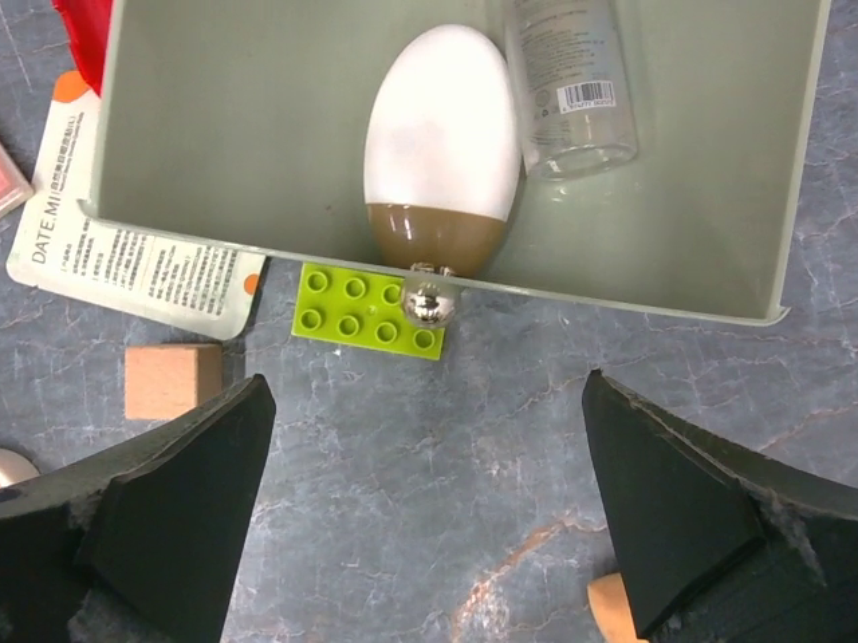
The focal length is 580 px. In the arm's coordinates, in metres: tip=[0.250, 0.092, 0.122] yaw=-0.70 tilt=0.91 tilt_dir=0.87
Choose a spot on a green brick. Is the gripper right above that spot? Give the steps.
Green brick: at (370, 311)
Where the gripper would land: (430, 365)
Offset right in the picture ≈ -0.024 m
Offset up in the picture ≈ 0.024 m
Picture right, in the arm's axes = (cos(yaw), sin(yaw)) = (cos(-0.70), sin(-0.70)) = (0.765, -0.644)
Picture up, in the arm's axes = (-sin(yaw), cos(yaw)) = (0.644, 0.765)
Move = offset right × picture right + offset up × picture up = -0.024 × (0.765, -0.644) + 0.024 × (0.644, 0.765) = (-0.003, 0.034) m
Goal = tip + move = (0.250, 0.092) + (-0.003, 0.034) = (0.247, 0.126) m
Distance to move = √((-0.003)² + 0.034²) = 0.034 m
Lined up (within 0.02 m)? 0.034 ≥ 0.02, so no
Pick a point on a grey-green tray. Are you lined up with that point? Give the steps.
Grey-green tray: at (725, 201)
Where the gripper would land: (430, 365)
Offset right in the picture ≈ 0.101 m
Offset up in the picture ≈ 0.059 m
Picture right, in the arm's axes = (cos(yaw), sin(yaw)) = (cos(-0.70), sin(-0.70)) = (0.765, -0.644)
Picture up, in the arm's axes = (-sin(yaw), cos(yaw)) = (0.644, 0.765)
Move = offset right × picture right + offset up × picture up = 0.101 × (0.765, -0.644) + 0.059 × (0.644, 0.765) = (0.115, -0.020) m
Goal = tip + move = (0.250, 0.092) + (0.115, -0.020) = (0.365, 0.072) m
Distance to move = √(0.115² + (-0.020)²) = 0.117 m
Lined up (within 0.02 m)? 0.117 ≥ 0.02, so no
